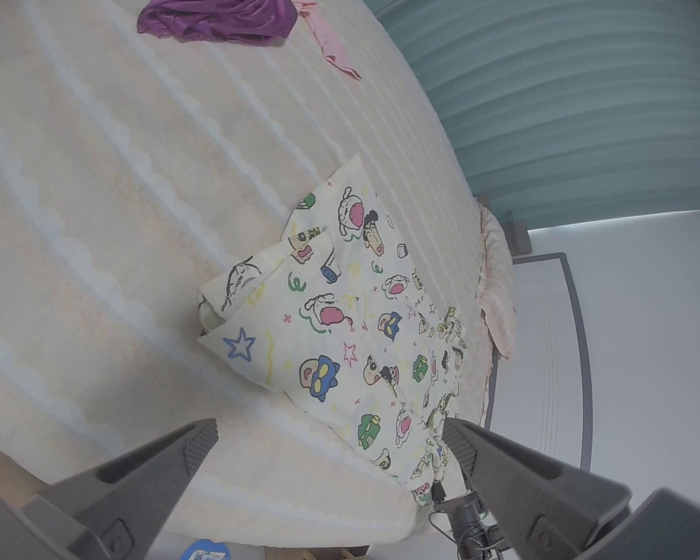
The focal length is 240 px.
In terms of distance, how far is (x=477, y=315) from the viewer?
0.807 meters

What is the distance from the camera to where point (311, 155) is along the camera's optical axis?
275 millimetres

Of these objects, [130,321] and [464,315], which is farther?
[464,315]

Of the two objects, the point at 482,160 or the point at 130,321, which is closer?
the point at 130,321

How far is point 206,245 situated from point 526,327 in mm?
1353

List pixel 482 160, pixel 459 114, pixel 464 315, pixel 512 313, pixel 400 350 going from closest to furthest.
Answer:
pixel 400 350
pixel 464 315
pixel 512 313
pixel 459 114
pixel 482 160

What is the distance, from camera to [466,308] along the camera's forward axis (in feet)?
2.276

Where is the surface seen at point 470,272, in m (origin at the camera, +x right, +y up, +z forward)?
(0.424, 0.032, 0.809)

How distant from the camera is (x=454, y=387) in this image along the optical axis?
52.0 cm

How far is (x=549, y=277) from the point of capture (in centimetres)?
115.7

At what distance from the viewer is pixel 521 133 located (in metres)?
1.104

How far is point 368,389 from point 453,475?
1.877ft

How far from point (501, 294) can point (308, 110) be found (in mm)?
908

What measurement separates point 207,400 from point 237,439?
42mm

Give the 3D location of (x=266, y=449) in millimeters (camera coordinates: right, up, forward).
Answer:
(-70, -144, 166)

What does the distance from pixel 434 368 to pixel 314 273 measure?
1.188 ft

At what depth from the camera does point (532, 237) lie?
57.23 inches

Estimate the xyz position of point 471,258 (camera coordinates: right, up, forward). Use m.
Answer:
(0.458, 0.088, 0.866)

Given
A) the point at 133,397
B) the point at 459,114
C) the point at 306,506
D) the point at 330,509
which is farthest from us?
the point at 459,114

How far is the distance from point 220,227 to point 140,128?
4.21 inches

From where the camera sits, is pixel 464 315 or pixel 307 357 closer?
pixel 307 357

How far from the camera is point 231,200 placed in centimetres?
18.6

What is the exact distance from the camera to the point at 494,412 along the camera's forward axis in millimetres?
866
